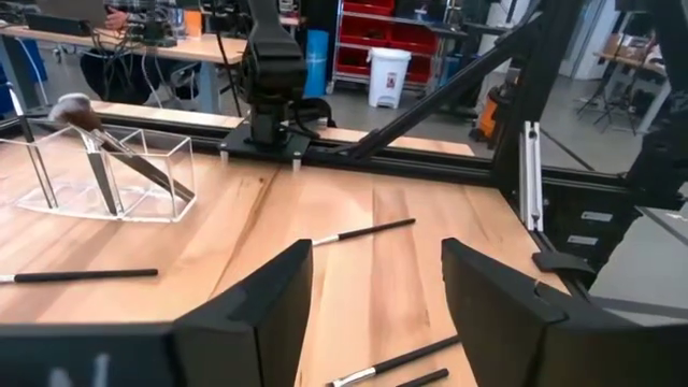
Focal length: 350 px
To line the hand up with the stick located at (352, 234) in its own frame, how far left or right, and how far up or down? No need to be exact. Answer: It's 1cm left and 12cm down in the gripper's frame.
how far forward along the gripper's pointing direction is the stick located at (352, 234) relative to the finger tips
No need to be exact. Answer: That'd be 25cm.
